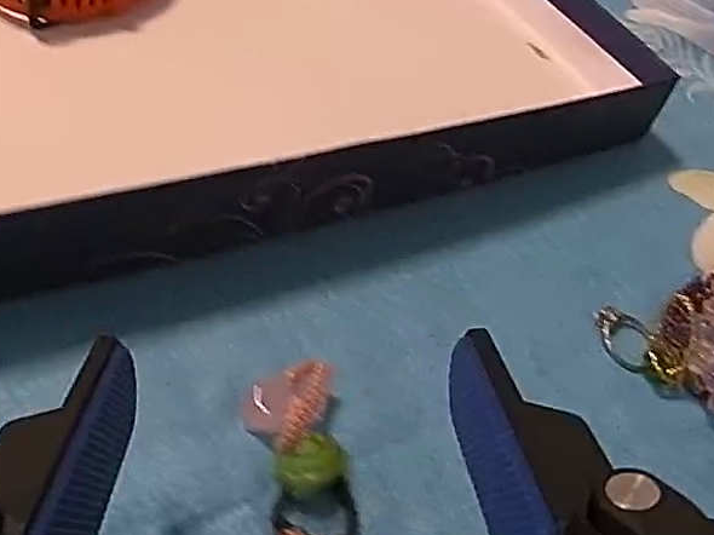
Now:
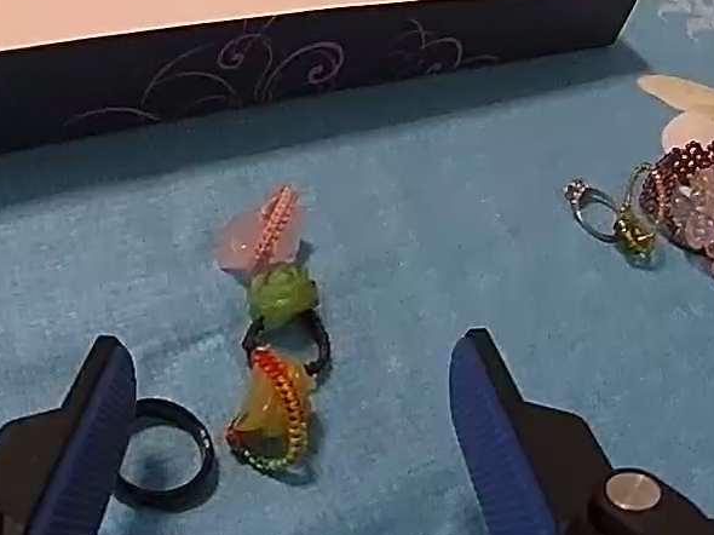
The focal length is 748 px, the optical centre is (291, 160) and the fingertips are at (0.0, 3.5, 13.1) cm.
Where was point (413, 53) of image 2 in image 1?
[442, 173]
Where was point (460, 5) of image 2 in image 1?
[491, 125]
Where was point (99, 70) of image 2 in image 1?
[117, 218]
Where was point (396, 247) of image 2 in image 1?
[422, 396]
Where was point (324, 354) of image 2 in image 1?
[351, 521]
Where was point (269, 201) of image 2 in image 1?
[296, 366]
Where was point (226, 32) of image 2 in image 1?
[252, 176]
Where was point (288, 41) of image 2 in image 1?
[315, 178]
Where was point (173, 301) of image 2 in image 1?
[198, 471]
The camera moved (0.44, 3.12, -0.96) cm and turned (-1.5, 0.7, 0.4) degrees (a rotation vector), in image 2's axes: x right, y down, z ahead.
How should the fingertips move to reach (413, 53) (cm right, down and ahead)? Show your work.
Same point in image 1: (442, 173)
Lens distortion: small
Without the rotation = (442, 173) rotated by (1.5, -0.7, -0.4) degrees = (433, 152)
Disparity in y = 152 - 53 = 99 px
Pixels from centre = 152 - 160 = -8 px
Depth = (focal length * move down - pixels from centre * move ahead) / disparity = (748 * 3.12 - (-8) * (-0.96)) / 99 = (2333.76 - 7.68) / 99 = 2326.08 / 99 = 23.5 cm
Right of the camera = (x - centre x) * depth / focal length = (413 - 291) * 23.5 / 748 = 3.8 cm
Down from the camera = (y - centre y) * depth / focal length = (53 - 160) * 23.5 / 748 = -3.4 cm
Offset = (right, down, depth) - fingertips = (3.8, -3.4, 23.5) - (0.0, 3.5, 13.1) = (3.8, -6.9, 10.4) cm
Between the fingers? no
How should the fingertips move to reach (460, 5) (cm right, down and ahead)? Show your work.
Same point in image 1: (491, 125)
Lens distortion: small
Without the rotation = (491, 125) rotated by (1.5, -0.7, -0.4) degrees = (481, 104)
Disparity in y = 104 - 5 = 99 px
Pixels from centre = 104 - 160 = -56 px
Depth = (focal length * move down - pixels from centre * move ahead) / disparity = (748 * 3.12 - (-56) * (-0.96)) / 99 = (2333.76 - 53.76) / 99 = 2280 / 99 = 23.0 cm
Right of the camera ~ 5.4 cm
Down from the camera ~ -4.9 cm
Offset = (right, down, depth) - fingertips = (5.4, -4.9, 23.0) - (0.0, 3.5, 13.1) = (5.4, -8.4, 9.9) cm
Between the fingers? no
